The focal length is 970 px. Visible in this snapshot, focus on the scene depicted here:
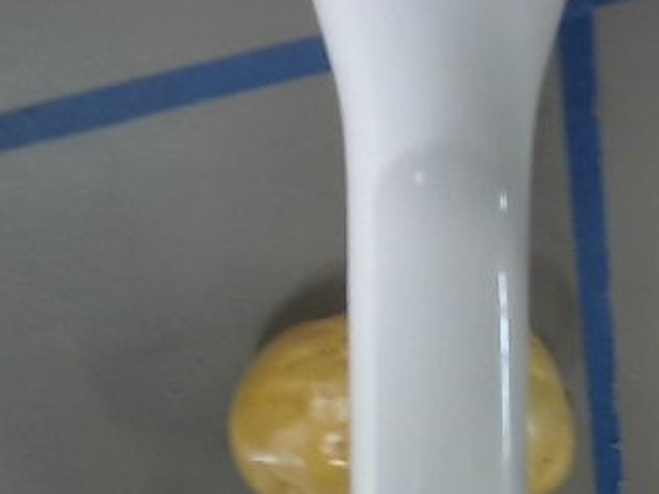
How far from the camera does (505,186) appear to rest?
122 millimetres

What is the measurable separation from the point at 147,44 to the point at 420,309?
150 millimetres

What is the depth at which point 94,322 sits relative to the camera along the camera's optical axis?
278 mm

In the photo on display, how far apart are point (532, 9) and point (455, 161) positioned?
0.069 ft

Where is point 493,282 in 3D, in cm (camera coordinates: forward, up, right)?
(12.1, -0.4, 2.1)

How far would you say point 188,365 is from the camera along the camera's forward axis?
0.941 ft

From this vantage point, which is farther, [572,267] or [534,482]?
[572,267]

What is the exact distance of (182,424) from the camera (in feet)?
0.968

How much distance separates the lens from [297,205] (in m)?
0.268

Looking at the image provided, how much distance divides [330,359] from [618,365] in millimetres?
107

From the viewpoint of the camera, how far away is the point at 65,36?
24.4 cm

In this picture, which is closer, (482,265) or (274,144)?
(482,265)

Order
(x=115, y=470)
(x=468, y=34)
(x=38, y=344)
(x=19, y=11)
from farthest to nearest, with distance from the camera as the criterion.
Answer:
(x=115, y=470) → (x=38, y=344) → (x=19, y=11) → (x=468, y=34)

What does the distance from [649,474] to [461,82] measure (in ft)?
0.792

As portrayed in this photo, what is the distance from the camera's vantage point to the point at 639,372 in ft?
0.989

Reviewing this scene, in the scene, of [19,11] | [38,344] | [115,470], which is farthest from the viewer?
[115,470]

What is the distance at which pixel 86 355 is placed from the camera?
282 mm

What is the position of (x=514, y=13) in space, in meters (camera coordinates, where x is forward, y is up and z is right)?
(0.120, 0.028, 0.023)

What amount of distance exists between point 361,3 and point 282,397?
5.70 inches

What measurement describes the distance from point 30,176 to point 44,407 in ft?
0.240

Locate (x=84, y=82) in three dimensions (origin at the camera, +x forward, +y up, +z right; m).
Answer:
(0.249, 0.041, -0.062)

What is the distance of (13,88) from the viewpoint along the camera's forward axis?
248 millimetres

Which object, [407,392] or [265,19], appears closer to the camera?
[407,392]
